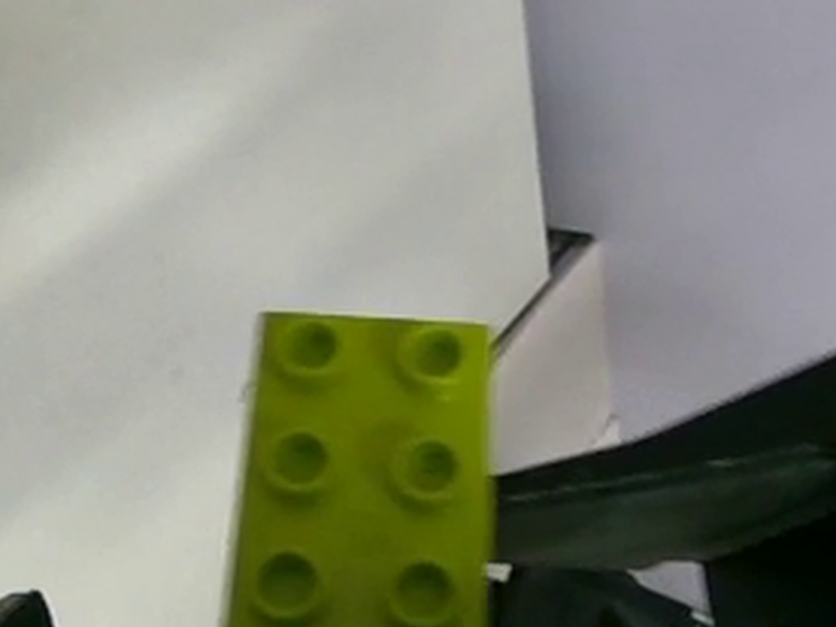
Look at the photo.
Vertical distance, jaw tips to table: 20 cm
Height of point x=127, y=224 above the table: 0 cm
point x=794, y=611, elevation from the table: 24 cm
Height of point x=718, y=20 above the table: 8 cm
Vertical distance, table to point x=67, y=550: 0 cm
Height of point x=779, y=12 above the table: 11 cm
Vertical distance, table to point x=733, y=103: 9 cm
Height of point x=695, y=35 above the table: 7 cm
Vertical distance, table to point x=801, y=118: 13 cm
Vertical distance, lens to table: 28 cm
